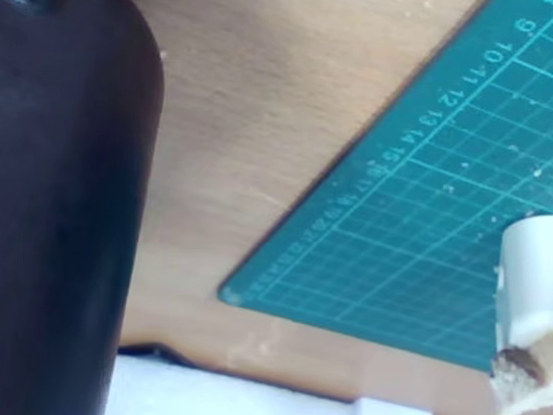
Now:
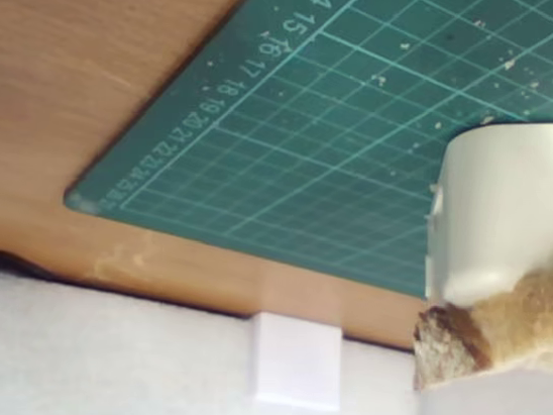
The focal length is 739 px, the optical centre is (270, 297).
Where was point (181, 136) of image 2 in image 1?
[309, 237]
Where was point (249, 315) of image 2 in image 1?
[351, 400]
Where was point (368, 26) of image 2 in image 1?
[440, 153]
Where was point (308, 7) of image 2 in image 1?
[399, 143]
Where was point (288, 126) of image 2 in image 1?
[386, 225]
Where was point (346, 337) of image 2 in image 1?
out of view
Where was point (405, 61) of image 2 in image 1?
[465, 174]
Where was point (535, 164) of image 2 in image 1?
out of view
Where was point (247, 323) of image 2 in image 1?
[350, 407]
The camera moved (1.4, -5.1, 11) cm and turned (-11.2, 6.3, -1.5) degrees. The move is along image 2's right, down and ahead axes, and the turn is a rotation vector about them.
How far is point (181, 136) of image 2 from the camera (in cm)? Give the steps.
Match in image 1: (309, 237)
Lens distortion: small
With the camera's turn undone = (309, 237) rotated by (11.2, -6.3, 1.5) degrees = (231, 87)
Disparity in x = 231 − 181 = 50 px
Pixels from centre = 231 − 270 = -39 px
Depth = (focal length × move right − pixels from centre × move ahead) / disparity = (739 × 1.4 − (-39) × 11) / 50 = (1034.6 − (-429)) / 50 = 1463.6 / 50 = 29.3 cm
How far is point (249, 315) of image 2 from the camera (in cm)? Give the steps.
Match in image 1: (351, 400)
Lens distortion: small
With the camera's turn undone = (351, 400) rotated by (11.2, -6.3, 1.5) degrees = (268, 256)
Disparity in y = 256 − 315 = -59 px
Pixels from centre = 256 − 297 = -41 px
Depth = (focal length × move down − pixels from centre × move ahead) / disparity = (739 × (-5.1) − (-41) × 11) / (-59) = (-3768.9 − (-451)) / (-59) = -3317.9 / (-59) = 56.2 cm
